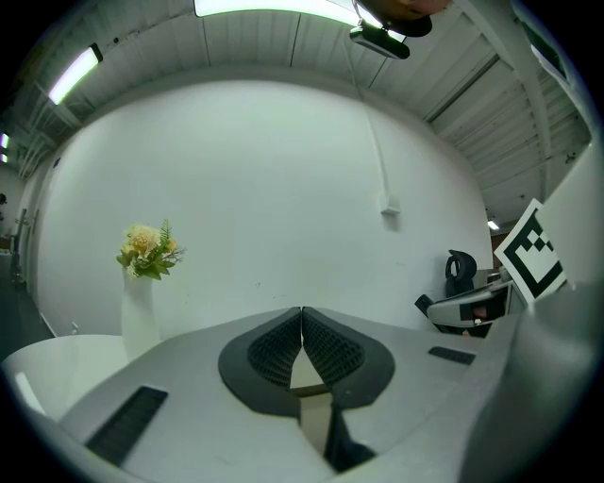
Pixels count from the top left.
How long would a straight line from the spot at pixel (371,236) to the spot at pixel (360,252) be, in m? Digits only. 0.08
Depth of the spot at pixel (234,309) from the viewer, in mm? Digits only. 412
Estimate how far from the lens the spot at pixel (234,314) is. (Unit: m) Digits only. 0.41
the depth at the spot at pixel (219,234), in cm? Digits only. 44
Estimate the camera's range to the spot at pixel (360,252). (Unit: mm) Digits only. 520
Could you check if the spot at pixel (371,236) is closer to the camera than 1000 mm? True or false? True
